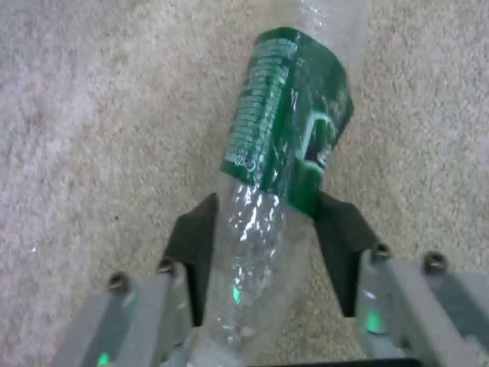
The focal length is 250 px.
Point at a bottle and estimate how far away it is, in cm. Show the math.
Position in the image: (294, 112)
Edges: (221, 168), (317, 193)
Apparent size = √((317 − 221)² + (193 − 168)²) = 99 px
True size ≈ 4.7 cm
Depth = focal length × true size / apparent size = 250 × 4.7 / 99 = 11.9 cm
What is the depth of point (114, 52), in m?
0.180
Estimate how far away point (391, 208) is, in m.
0.156
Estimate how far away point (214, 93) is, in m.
0.171
